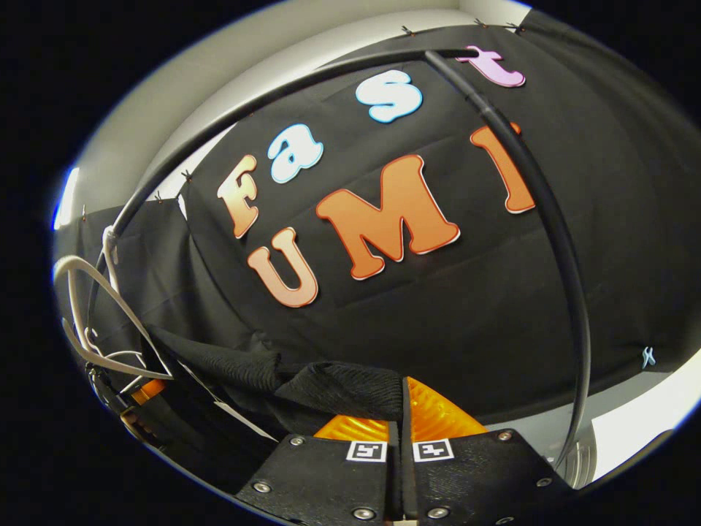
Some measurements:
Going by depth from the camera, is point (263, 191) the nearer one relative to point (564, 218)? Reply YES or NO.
NO

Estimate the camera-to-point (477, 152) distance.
0.567 m

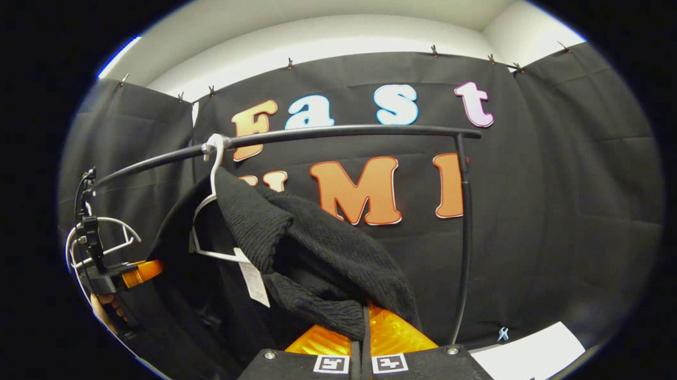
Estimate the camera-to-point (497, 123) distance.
0.805 m

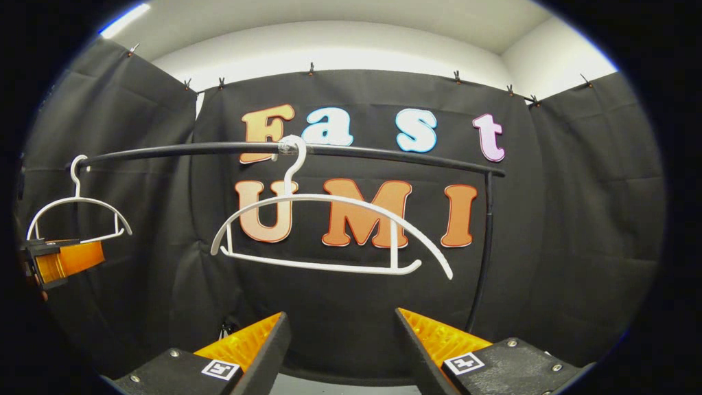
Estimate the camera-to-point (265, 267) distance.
1.005 m

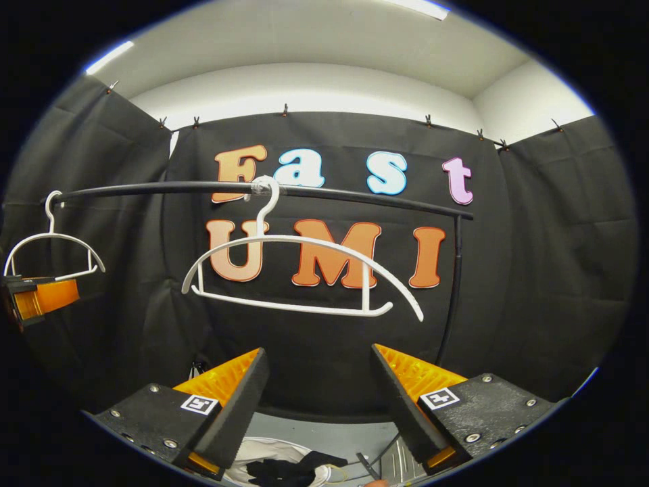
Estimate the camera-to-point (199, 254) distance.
0.992 m

